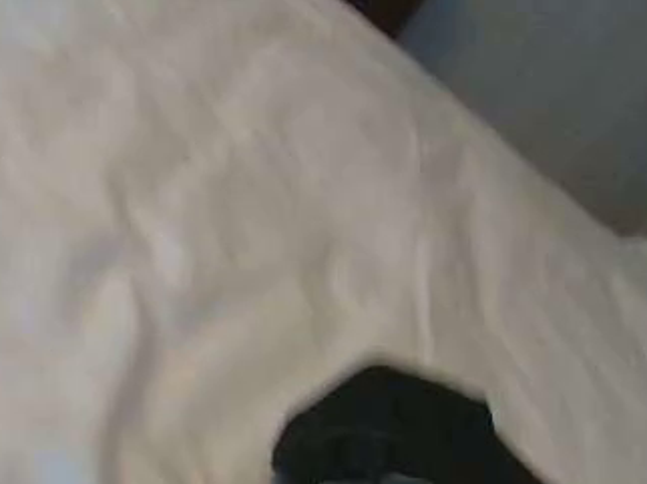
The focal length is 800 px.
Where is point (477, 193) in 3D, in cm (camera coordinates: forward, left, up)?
(102.1, -19.6, 6.0)

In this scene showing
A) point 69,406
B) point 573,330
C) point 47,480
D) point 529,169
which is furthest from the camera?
point 529,169

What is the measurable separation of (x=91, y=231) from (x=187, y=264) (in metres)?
0.059

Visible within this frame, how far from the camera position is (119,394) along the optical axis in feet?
1.124

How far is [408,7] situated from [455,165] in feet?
6.446

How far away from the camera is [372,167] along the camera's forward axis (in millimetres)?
804

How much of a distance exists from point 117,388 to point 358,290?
0.260 metres

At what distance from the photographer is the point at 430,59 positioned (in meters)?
3.449

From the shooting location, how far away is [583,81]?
11.377 ft

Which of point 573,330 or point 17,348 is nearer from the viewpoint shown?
point 17,348

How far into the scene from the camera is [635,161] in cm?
360.5

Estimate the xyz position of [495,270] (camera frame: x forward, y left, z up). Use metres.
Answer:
(0.832, -0.180, -0.030)

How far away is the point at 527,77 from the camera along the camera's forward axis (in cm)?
347.8

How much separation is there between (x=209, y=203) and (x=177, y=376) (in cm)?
17.6

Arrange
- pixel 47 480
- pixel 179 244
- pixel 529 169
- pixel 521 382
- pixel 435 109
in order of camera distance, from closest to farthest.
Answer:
pixel 47 480 < pixel 179 244 < pixel 521 382 < pixel 435 109 < pixel 529 169

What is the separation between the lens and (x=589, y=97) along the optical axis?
349.5cm

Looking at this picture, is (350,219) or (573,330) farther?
(573,330)

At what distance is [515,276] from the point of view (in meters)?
0.851

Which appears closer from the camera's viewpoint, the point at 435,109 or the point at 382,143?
the point at 382,143

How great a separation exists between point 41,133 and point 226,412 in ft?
0.670

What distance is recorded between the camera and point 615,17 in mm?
3349

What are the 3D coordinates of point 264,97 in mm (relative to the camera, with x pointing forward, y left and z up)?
(794, 58, 140)

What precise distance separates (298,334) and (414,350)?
111 millimetres
